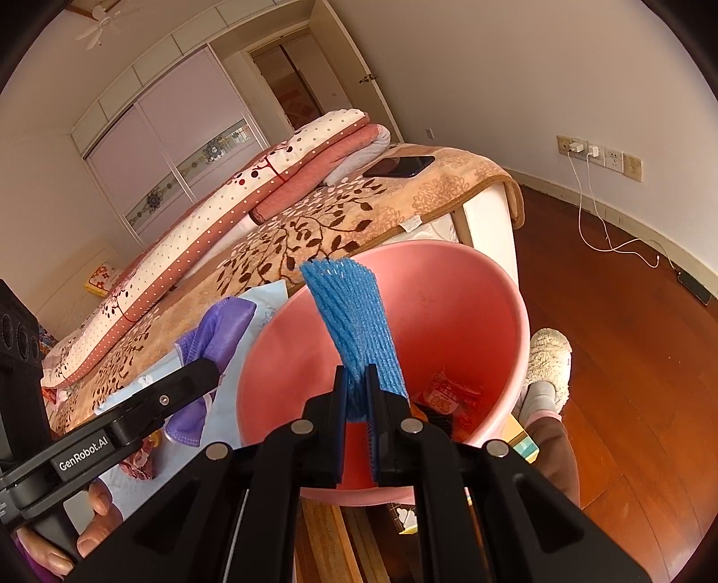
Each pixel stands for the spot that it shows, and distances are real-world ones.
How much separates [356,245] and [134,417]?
0.37m

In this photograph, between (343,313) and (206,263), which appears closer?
(343,313)

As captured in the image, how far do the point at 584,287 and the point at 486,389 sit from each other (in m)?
0.68

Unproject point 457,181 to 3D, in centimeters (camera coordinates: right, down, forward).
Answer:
(15.8, -19.4, 38.3)

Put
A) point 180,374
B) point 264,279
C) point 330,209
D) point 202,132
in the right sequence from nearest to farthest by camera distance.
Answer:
point 180,374, point 264,279, point 330,209, point 202,132

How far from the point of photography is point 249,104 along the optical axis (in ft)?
7.12

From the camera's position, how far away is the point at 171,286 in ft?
2.08

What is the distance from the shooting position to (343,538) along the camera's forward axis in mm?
180

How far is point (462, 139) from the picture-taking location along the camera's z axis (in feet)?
4.85

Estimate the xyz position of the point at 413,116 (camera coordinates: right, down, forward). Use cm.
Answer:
(46.4, -152.0, 182.8)

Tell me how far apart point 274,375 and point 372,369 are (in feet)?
0.52

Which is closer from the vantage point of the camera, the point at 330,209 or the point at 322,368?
the point at 322,368

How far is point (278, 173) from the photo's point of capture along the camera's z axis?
54.4 cm

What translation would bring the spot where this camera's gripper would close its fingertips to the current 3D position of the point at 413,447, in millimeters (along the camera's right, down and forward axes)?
(16, 5, -57)

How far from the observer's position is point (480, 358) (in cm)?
25.9

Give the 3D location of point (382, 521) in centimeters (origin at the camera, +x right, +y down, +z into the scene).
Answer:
(4.9, 41.0, 40.3)

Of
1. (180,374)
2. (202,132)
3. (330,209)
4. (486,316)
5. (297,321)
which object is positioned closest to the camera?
(180,374)

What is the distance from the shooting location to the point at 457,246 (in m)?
0.21

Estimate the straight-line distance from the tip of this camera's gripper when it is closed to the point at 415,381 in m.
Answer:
0.24

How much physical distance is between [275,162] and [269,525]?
62.8 centimetres

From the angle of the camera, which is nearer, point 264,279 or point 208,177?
point 264,279

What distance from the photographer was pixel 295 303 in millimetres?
269

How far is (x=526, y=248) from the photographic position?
0.86 meters

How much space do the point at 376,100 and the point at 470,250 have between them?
263.1cm

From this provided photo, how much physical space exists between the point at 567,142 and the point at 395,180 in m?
0.95

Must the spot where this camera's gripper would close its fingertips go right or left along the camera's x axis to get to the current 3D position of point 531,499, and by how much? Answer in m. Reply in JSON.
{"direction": "right", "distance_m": 0.043}

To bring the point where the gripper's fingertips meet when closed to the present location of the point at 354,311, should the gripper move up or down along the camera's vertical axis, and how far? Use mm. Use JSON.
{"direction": "up", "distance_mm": 33}
